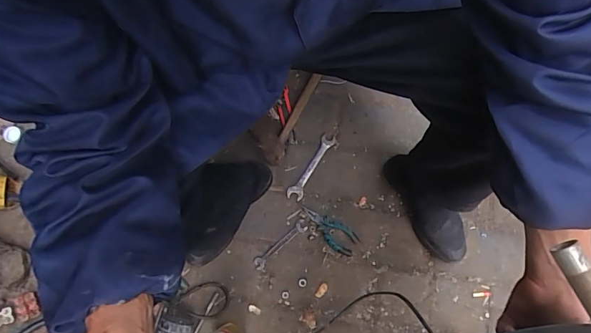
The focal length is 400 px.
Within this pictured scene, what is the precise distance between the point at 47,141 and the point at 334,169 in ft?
2.19

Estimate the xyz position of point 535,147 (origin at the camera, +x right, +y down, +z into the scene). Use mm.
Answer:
(231, -19, 382)

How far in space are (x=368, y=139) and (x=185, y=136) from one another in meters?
0.57

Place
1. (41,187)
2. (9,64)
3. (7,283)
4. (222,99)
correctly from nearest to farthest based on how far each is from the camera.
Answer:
(9,64)
(41,187)
(222,99)
(7,283)

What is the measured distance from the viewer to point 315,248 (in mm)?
915

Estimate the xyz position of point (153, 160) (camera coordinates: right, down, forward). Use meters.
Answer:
(-0.150, -0.006, 0.434)

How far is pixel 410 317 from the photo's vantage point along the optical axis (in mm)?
871

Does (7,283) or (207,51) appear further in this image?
(7,283)

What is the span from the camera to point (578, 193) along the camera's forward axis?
37.7 cm

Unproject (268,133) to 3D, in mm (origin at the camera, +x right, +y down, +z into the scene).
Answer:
(-51, -63, 781)

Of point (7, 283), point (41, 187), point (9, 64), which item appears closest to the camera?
point (9, 64)

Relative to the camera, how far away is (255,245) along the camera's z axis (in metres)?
0.92

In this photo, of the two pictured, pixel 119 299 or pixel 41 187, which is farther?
pixel 41 187

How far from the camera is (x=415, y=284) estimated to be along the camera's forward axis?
885 millimetres

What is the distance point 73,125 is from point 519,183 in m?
0.42

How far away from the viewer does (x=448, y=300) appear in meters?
0.87

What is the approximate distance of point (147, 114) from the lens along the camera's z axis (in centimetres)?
42.1

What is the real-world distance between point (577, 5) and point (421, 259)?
676 mm

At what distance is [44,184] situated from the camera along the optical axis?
0.37 m

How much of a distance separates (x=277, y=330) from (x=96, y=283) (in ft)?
2.03

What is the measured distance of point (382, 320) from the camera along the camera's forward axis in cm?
87.2

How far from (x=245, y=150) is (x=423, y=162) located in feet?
1.37

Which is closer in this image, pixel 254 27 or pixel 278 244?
pixel 254 27
